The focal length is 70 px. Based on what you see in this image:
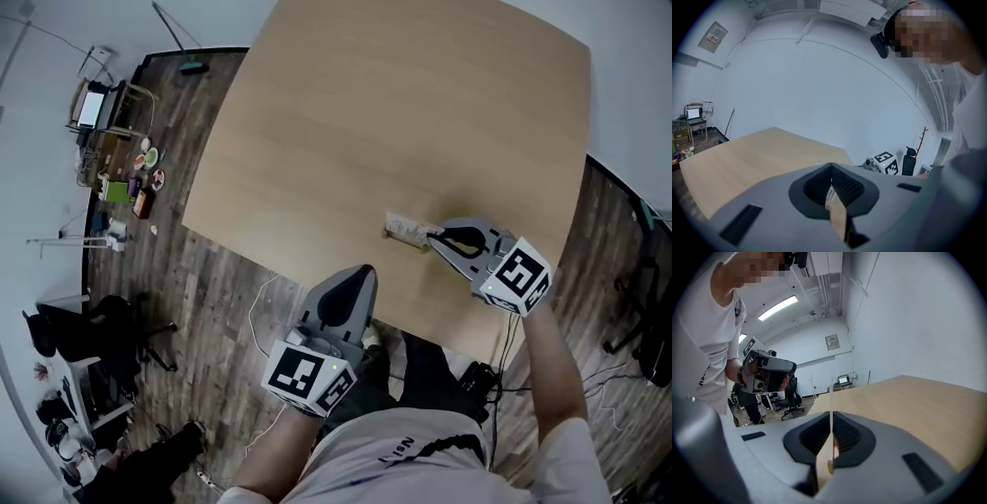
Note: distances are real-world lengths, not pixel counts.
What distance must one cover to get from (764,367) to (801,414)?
2.134 m

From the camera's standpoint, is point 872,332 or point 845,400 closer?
point 845,400

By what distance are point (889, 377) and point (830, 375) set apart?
2078mm

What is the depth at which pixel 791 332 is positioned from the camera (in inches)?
102.24

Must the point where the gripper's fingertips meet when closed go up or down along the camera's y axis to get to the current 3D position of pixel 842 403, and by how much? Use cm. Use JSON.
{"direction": "down", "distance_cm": 12.6}

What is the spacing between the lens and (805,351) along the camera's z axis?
268.4cm

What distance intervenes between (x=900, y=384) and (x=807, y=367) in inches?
111.94

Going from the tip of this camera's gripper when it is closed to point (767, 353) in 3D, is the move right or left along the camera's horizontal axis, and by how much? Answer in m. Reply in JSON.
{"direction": "left", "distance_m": 0.194}

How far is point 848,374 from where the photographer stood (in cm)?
242.8

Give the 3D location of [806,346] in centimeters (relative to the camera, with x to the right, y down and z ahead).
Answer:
(-93.4, -116.2, 264.6)

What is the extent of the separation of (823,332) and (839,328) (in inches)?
25.37

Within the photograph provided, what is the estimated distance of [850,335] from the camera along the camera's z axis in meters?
2.342

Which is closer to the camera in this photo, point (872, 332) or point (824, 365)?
point (872, 332)

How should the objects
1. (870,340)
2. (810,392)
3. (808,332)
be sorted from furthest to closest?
1. (810,392)
2. (808,332)
3. (870,340)

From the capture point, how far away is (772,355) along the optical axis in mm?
205

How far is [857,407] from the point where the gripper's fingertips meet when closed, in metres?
0.337

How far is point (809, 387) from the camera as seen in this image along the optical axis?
9.812 ft

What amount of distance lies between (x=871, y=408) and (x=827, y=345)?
2.613m

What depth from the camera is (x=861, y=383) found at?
2351 millimetres

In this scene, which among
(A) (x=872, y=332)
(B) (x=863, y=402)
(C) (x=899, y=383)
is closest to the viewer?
(B) (x=863, y=402)

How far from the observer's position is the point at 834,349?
2.582 meters

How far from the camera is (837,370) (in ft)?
9.036

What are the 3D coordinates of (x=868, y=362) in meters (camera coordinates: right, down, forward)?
(0.849, -0.316, 1.605)

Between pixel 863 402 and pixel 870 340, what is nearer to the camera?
pixel 863 402

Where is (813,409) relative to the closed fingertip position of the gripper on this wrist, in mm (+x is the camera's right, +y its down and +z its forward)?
(-113, 169, 357)

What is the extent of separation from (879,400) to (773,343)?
4113 millimetres

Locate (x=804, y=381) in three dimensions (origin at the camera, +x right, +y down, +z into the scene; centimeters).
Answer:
(-111.2, 21.2, 296.1)
